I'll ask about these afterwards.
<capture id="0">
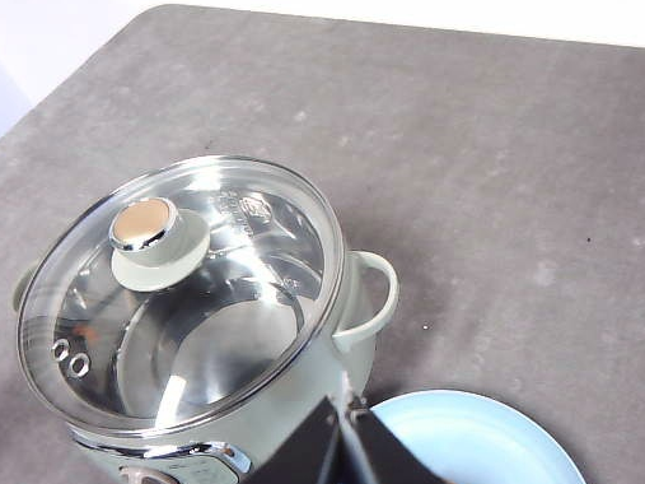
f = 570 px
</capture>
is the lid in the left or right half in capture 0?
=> left
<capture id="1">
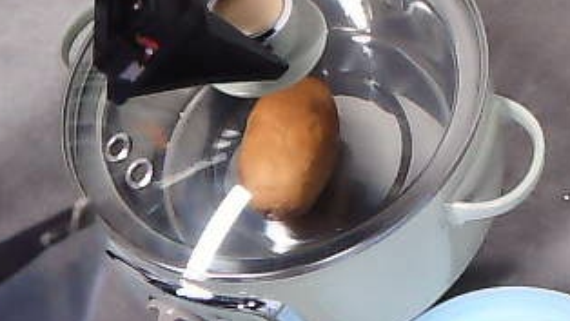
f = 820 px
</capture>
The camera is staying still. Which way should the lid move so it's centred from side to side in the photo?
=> left
